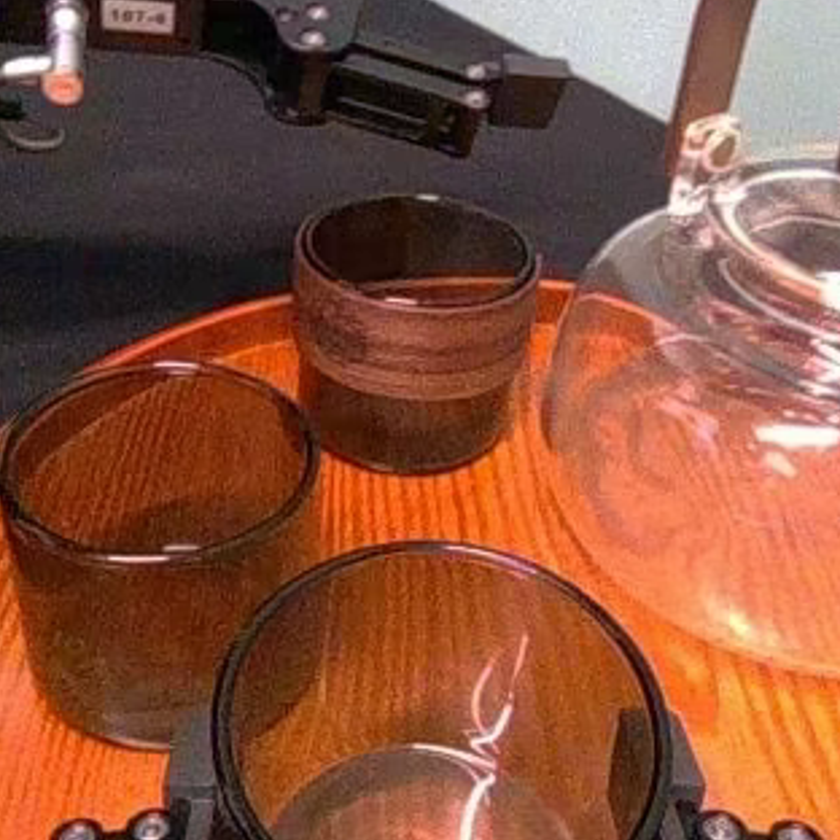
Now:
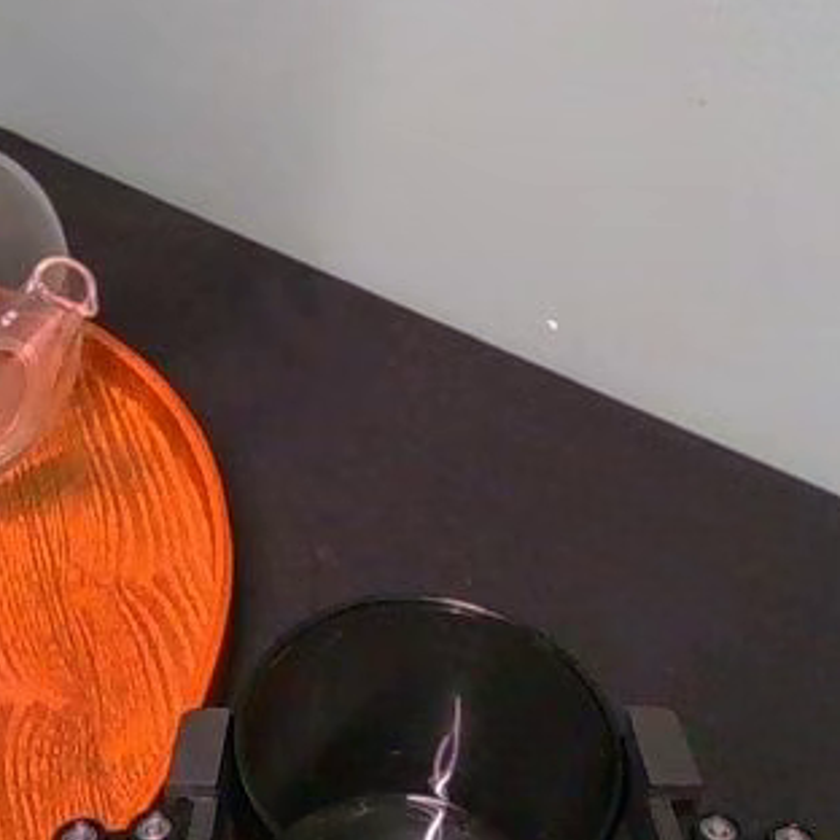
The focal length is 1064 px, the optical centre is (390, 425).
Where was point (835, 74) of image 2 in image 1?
out of view
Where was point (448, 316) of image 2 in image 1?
out of view
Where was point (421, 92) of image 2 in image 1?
out of view
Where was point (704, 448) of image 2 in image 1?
out of view
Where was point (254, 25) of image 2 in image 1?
out of view
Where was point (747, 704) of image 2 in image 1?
out of view
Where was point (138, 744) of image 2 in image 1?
out of view
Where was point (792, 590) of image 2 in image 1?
out of view
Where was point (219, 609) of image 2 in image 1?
out of view
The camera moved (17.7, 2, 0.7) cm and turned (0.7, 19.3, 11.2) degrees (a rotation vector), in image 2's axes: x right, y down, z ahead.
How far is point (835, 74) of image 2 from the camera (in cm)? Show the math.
Match in image 1: out of view, so can't triangulate
Estimated depth ~ 30.2 cm
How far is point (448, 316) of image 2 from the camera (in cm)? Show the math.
Match in image 1: out of view, so can't triangulate
Estimated depth ~ 42.5 cm
